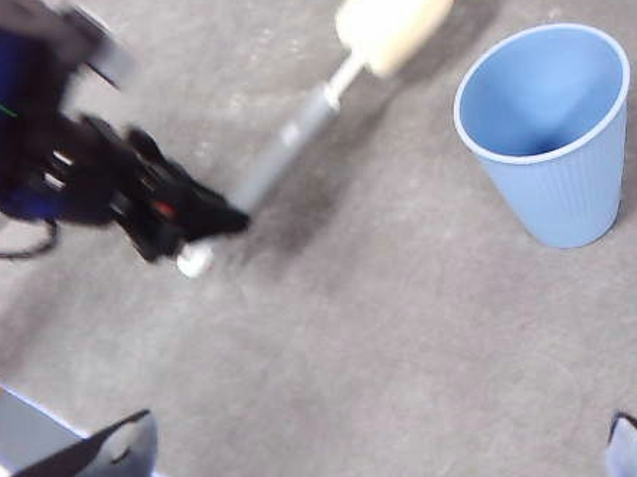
**A pointer held at the grey handle should indicate the cup. Which way in the image does it aim horizontally, left or right?**
right

**Tapping the grey handle on its right side as the camera sees it: will that move the grey handle away from the cup?**
yes

